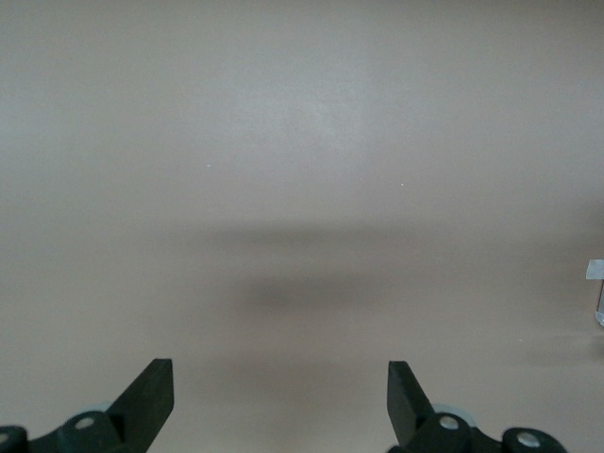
Checking: how far is the surface at (x=65, y=154) from my camera right now?
approximately 51.7 centimetres

How far is the surface at (x=514, y=432) from me, looking through this camera?
approximately 9.9 centimetres

Need depth of the surface at (x=298, y=327) from the camera.
approximately 56.3 centimetres

